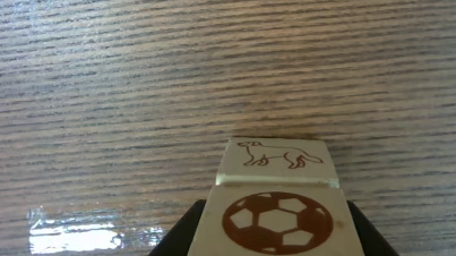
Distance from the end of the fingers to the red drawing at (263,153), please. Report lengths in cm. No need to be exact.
2 cm from the fingertips.
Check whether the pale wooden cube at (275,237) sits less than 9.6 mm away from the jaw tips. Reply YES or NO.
NO
